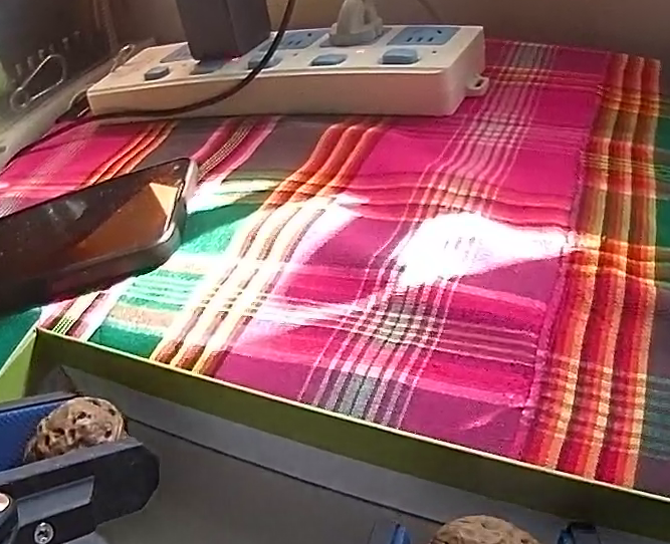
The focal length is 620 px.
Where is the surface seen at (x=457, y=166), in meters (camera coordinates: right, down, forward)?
(0.051, -0.047, 0.262)

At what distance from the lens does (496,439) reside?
0.155 m

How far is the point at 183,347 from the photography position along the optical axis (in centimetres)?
20.8

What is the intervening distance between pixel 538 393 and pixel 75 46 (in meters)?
0.529

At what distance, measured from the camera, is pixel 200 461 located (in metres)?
0.168

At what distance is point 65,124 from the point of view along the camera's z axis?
43.6 centimetres

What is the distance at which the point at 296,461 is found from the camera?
0.148 metres

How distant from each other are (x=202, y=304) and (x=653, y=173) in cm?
19.1

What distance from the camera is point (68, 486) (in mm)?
125

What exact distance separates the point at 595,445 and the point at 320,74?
0.778ft

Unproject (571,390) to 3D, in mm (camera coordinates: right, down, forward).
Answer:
(66, 33, 162)

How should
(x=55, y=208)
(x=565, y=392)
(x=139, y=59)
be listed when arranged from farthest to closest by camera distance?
1. (x=139, y=59)
2. (x=55, y=208)
3. (x=565, y=392)

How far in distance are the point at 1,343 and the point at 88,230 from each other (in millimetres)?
63

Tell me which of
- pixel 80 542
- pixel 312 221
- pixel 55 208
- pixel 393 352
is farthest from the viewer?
pixel 55 208

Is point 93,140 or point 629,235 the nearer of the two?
point 629,235

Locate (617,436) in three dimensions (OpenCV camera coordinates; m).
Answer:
(0.074, 0.043, 0.147)

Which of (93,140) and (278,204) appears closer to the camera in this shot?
(278,204)

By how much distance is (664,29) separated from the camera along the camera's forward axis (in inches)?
13.49

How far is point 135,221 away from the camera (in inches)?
10.29

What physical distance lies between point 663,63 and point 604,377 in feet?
0.858

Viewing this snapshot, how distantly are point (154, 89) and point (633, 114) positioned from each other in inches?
10.88

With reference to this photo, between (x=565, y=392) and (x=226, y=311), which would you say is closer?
(x=565, y=392)

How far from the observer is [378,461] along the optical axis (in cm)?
13.1
